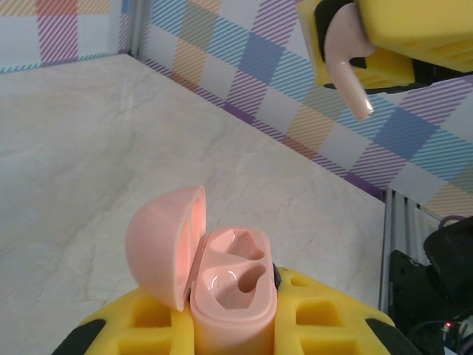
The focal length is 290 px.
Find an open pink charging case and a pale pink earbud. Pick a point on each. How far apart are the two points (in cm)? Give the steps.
Open pink charging case: pixel (233, 292), depth: about 7.1 cm
Pale pink earbud: pixel (346, 65), depth: about 8.4 cm
Gap across the image: about 6.9 cm
Depth gap = 8.4 - 7.1 = 1.3 cm
Straight-line distance = sqrt(gap across the image^2 + depth gap^2) = sqrt(6.9^2 + 1.3^2) = 7.0 cm
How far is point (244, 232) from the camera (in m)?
0.096
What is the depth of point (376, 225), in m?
0.534
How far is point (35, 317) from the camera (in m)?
0.254
